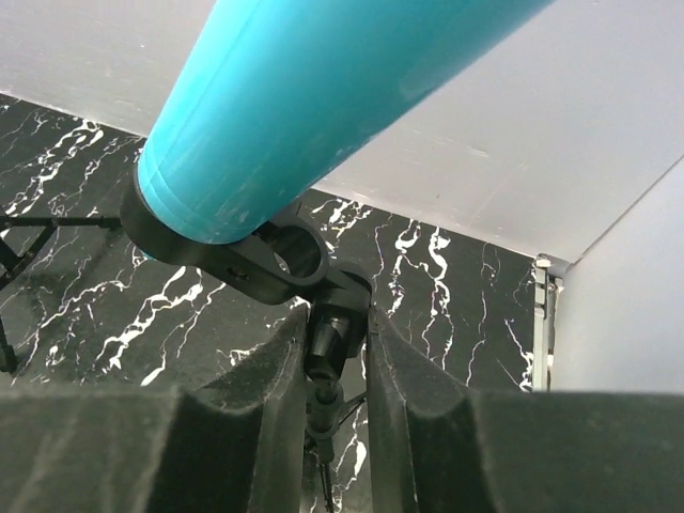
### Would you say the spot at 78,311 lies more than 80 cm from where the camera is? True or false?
false

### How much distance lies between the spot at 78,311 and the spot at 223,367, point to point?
15.4 cm

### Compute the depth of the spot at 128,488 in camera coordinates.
2.9 cm

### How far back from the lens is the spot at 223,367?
38.9 cm

